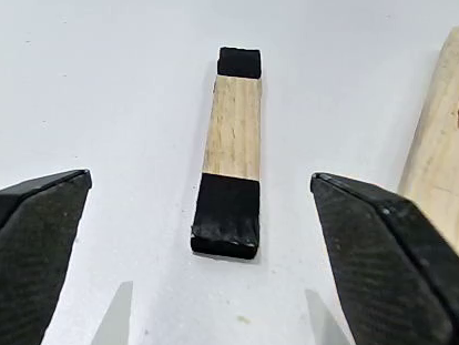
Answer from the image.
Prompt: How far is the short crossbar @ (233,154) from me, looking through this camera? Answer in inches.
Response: 6.2

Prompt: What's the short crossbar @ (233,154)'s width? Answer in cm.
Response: 2.6

